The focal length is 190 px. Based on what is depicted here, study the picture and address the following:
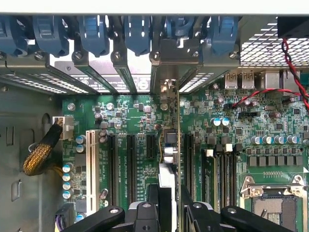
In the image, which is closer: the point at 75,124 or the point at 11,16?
the point at 11,16

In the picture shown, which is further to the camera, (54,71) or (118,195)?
(118,195)

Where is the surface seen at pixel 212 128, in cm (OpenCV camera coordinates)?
(6.3, 1.4, 21.1)

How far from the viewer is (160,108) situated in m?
0.209

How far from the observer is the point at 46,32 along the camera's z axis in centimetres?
8.5

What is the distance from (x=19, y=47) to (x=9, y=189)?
0.106 meters

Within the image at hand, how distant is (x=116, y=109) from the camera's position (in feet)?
0.682

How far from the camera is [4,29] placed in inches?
3.31

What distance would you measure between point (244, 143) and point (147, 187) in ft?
0.385

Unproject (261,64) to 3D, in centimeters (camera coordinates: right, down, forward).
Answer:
(9.5, -4.6, 17.1)

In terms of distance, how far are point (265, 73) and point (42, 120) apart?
22.0 cm

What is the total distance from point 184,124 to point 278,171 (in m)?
0.117

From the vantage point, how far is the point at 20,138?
15.0cm

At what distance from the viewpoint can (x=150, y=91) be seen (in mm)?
195

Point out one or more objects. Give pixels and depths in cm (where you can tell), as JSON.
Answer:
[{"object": "motherboard", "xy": [136, 120], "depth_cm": 20.8}, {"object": "gpu", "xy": [167, 153]}]

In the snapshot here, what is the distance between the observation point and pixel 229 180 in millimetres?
208

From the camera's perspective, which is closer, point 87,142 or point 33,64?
point 33,64

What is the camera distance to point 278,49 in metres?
0.134
